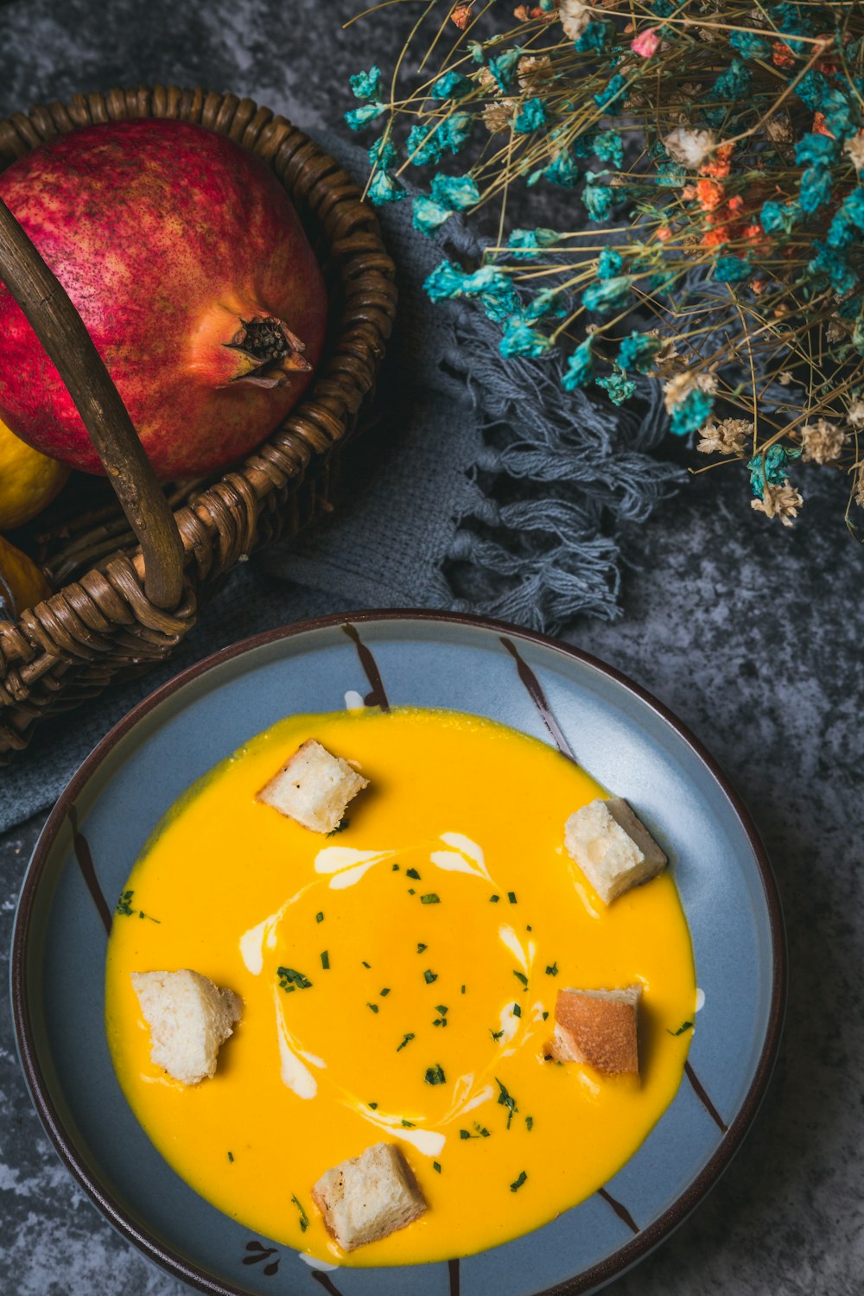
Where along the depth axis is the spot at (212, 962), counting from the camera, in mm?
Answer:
539 mm
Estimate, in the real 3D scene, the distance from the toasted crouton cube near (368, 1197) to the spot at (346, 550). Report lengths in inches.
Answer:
8 in
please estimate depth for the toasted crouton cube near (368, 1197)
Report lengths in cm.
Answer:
50 cm
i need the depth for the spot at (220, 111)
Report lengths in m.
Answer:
0.57 m
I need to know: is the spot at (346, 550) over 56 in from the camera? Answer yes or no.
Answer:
No
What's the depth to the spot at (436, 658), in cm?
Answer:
56 cm
